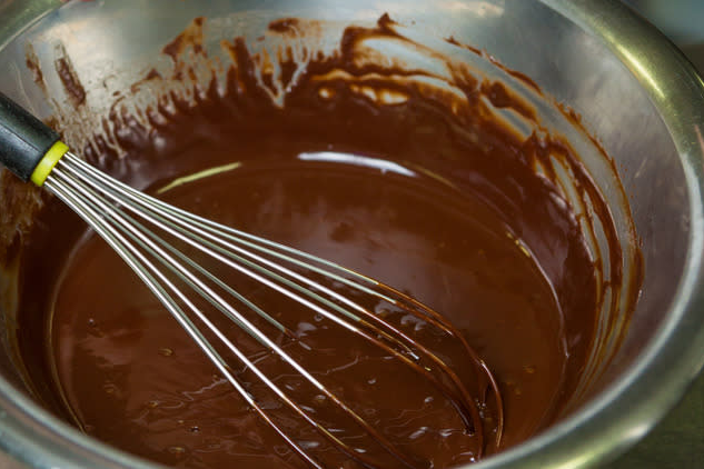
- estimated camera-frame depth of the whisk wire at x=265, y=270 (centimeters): 31.3
